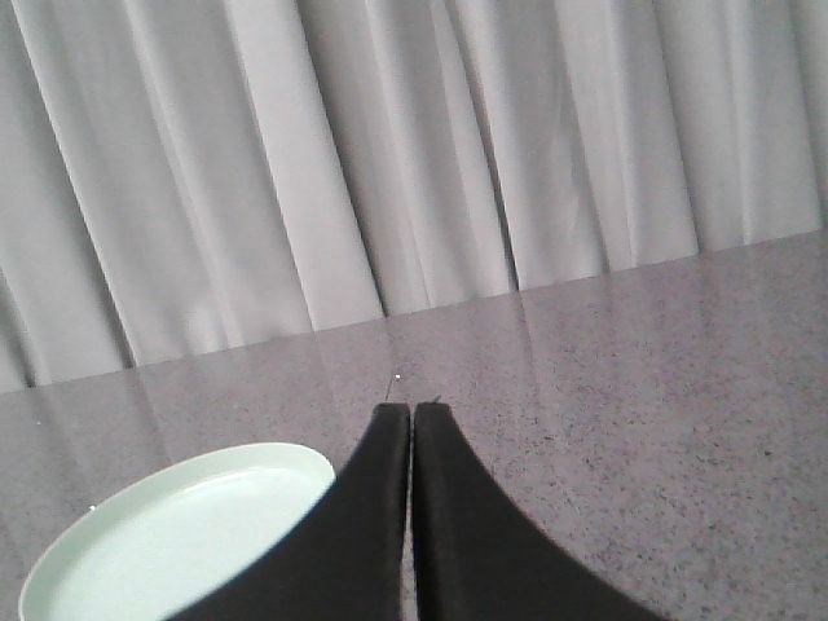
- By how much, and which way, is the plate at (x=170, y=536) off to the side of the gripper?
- I need to move sideways to line up with the plate at (x=170, y=536), and the move is 151 millimetres to the left.
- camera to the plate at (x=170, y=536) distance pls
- In this image, the depth of the plate at (x=170, y=536) is roughly 414 millimetres.
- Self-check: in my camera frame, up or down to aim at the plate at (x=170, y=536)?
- From the wrist cam's viewpoint, getting the tool on the plate at (x=170, y=536) means going down.
